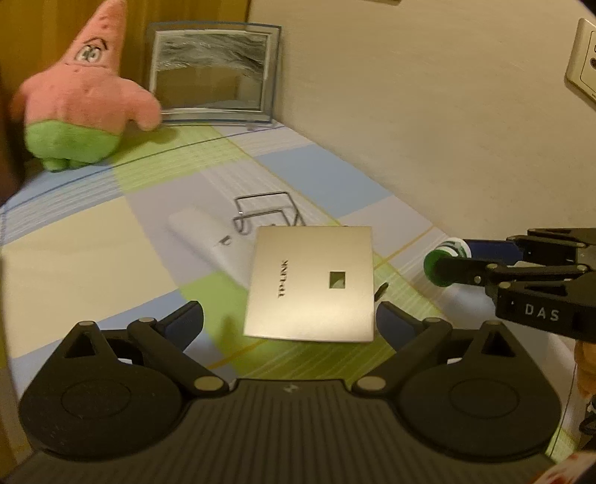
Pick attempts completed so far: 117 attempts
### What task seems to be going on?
Gripping the TP-LINK item

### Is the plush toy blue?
No, the plush toy is pink and green.

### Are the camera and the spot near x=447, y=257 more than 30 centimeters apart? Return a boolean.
False

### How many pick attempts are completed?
117 attempts

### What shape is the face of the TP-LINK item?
Roughly square

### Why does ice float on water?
Ice floats because it is less dense than liquid water.

